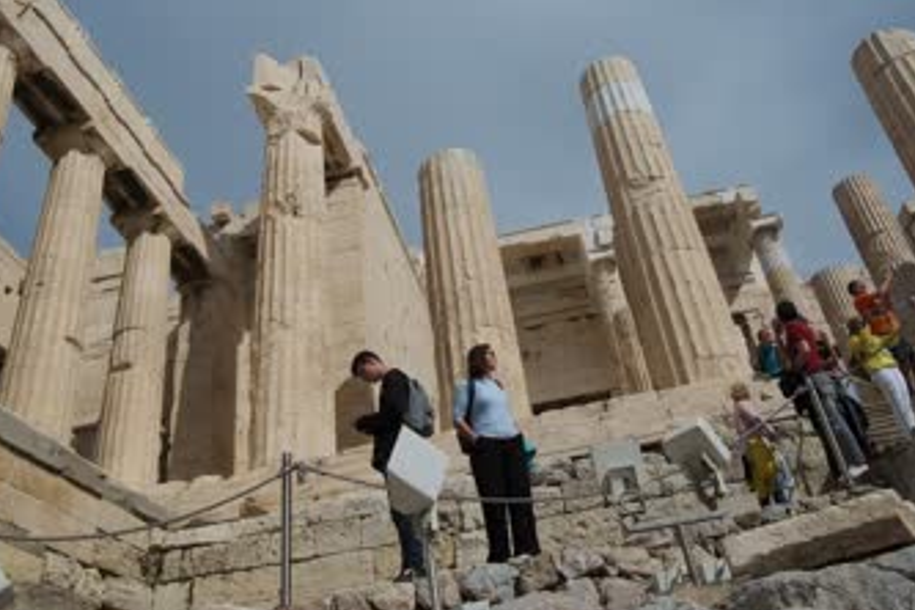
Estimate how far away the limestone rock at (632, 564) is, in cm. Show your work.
Opposite edges: (606, 561), (661, 561)
Real size ≈ 35.8 cm
Size in the image = 661 - 606 = 55 px
Focal length ≈ 820 px
Depth = focal length * real size / size in the image = 820 * 35.8 / 55 = 533.7 cm
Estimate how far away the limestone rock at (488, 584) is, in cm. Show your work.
Opposite edges: (459, 582), (516, 582)
Real size ≈ 34.6 cm
Size in the image = 516 - 459 = 57 px
Depth = focal length * real size / size in the image = 820 * 34.6 / 57 = 497.8 cm
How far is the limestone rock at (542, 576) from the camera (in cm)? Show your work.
Opposite edges: (518, 573), (562, 574)
Real size ≈ 26.5 cm
Size in the image = sqrt((562 - 518)^2 + (574 - 573)^2) = 44 px
Depth = focal length * real size / size in the image = 820 * 26.5 / 44 = 493.9 cm
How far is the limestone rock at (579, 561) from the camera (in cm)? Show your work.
Opposite edges: (559, 564), (605, 564)
Real size ≈ 28.3 cm
Size in the image = 605 - 559 = 46 px
Depth = focal length * real size / size in the image = 820 * 28.3 / 46 = 504.5 cm
